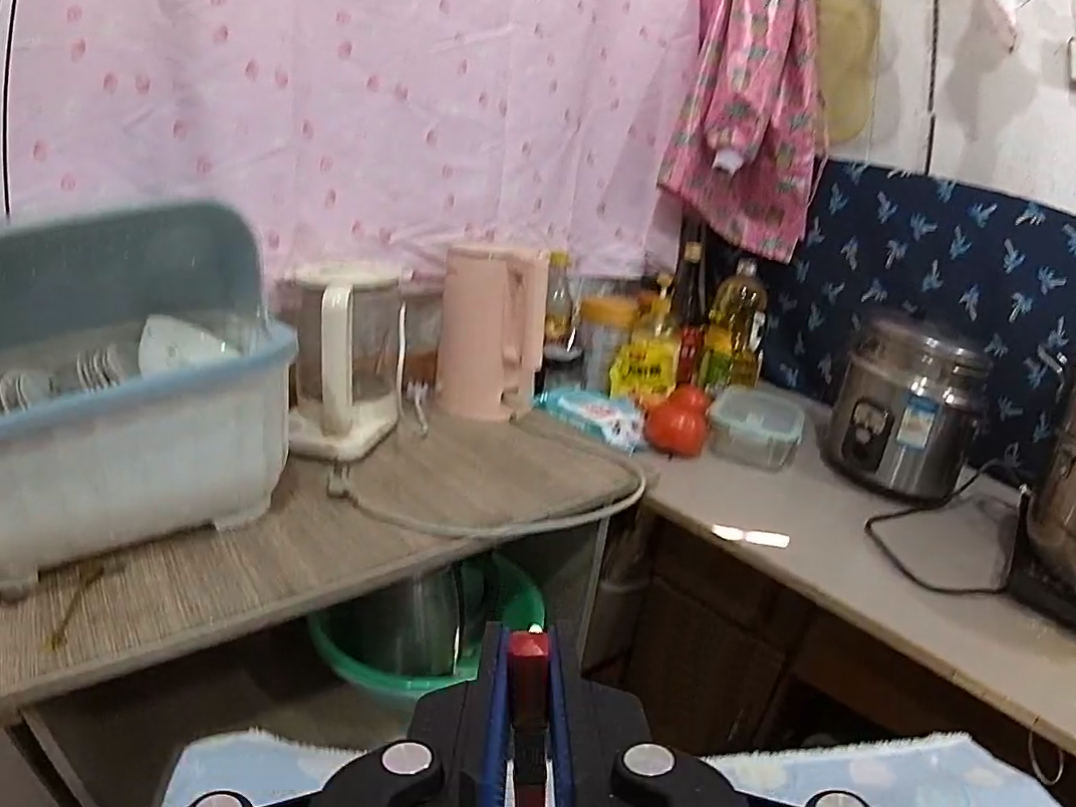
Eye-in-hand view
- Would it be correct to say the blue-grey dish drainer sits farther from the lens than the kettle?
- no
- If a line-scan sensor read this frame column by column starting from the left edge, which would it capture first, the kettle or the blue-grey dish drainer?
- the blue-grey dish drainer
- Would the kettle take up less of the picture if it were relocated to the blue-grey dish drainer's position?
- no
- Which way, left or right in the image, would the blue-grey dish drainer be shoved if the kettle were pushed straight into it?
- left
